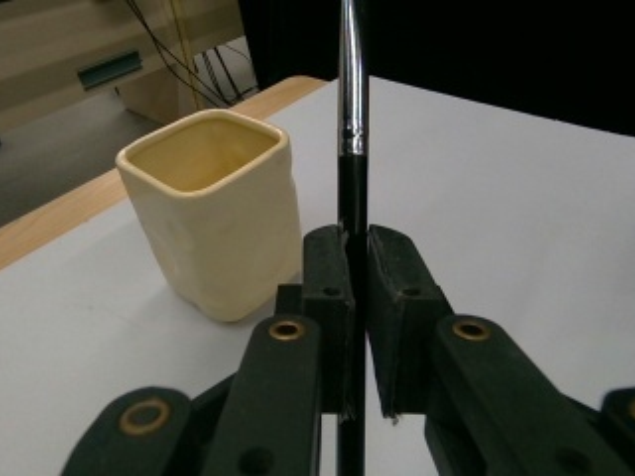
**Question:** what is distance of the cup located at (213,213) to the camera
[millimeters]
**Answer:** 220

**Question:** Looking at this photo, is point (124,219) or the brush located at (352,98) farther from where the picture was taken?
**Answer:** point (124,219)

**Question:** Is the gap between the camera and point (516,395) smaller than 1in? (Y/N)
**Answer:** N

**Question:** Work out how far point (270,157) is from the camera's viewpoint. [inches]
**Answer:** 9.2

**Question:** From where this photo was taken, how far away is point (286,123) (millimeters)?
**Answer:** 494

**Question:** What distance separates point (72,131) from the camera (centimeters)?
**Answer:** 183.2

